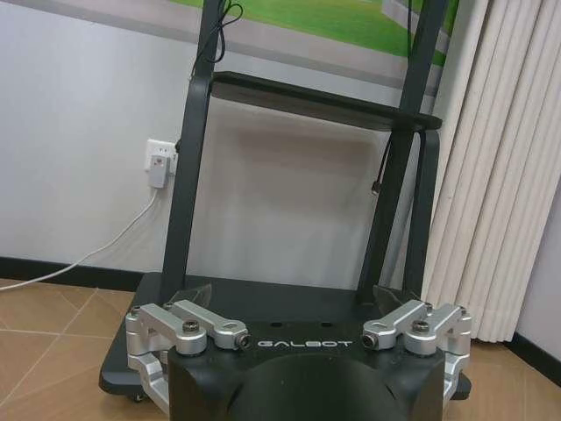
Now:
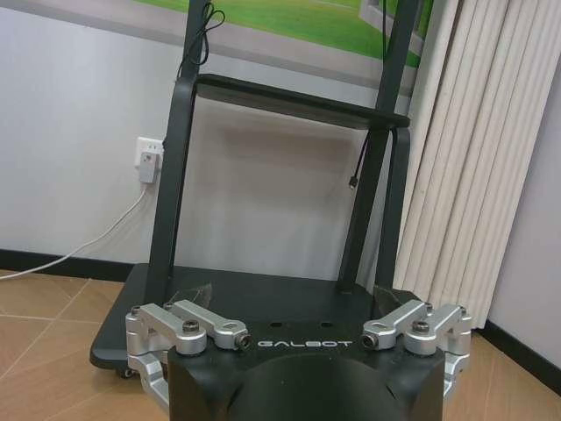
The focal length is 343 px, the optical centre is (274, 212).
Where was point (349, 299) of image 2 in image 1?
[370, 311]
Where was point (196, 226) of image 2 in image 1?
[209, 233]
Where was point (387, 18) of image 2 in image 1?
[412, 14]
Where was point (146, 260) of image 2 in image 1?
[158, 269]
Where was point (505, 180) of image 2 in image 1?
[537, 184]
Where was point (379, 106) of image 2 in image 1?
[404, 106]
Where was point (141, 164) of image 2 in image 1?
[151, 168]
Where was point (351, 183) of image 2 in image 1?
[373, 188]
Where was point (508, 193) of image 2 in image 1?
[540, 198]
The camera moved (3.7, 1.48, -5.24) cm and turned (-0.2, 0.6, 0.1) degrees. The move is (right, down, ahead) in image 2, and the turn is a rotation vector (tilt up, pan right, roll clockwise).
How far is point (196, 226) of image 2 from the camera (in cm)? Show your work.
Match in image 1: (209, 233)
Lens distortion: small
With the camera's turn undone = (209, 233) rotated by (0.2, -0.6, -0.1) degrees = (205, 232)
Shift in x = 205 - 196 = 9 px, too small to triangulate
Depth ≈ 101.4 cm
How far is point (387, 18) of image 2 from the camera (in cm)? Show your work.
Match in image 1: (412, 14)
Lens distortion: small
With the camera's turn undone = (412, 14) rotated by (0.2, -0.6, -0.1) degrees = (408, 13)
Shift in x = 408 - 387 = 21 px
Pixels from centre = 408 - 274 = 134 px
Depth = (focal length × move right - pixels from centre × move ahead) / shift = (343 × 3.7 - 134 × (-5.24)) / 21 = (1269.1 - (-702.16)) / 21 = 1971.26 / 21 = 93.9 cm
